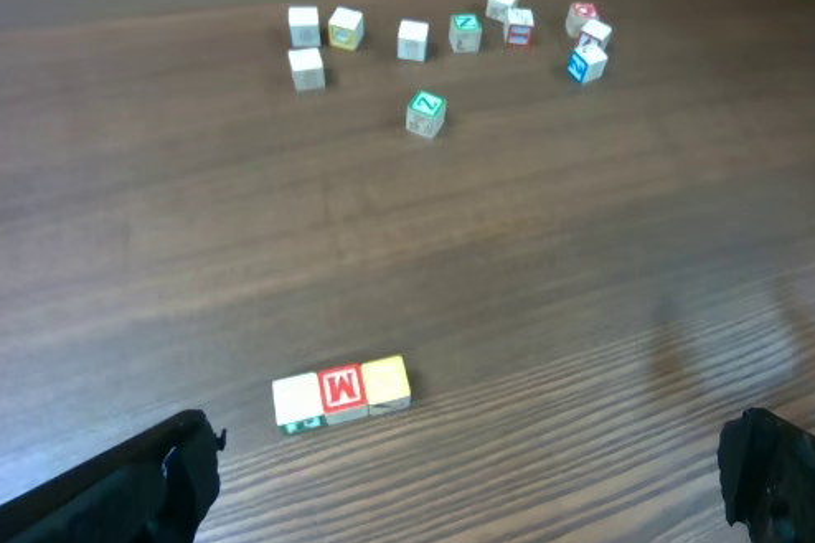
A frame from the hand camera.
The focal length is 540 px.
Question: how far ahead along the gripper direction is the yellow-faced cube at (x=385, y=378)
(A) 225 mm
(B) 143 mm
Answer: A

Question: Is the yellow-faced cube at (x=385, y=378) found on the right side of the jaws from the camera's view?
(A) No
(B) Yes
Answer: A

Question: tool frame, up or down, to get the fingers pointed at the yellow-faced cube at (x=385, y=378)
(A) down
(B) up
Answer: A

